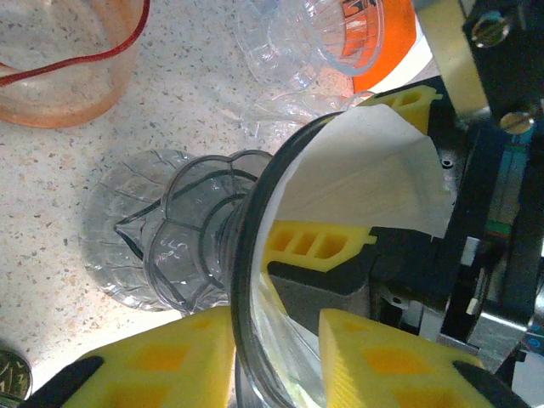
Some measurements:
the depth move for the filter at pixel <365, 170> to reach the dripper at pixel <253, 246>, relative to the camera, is closer
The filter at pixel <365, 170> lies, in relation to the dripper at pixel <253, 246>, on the right side of it in the image.
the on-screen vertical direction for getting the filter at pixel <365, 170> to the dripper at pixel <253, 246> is down
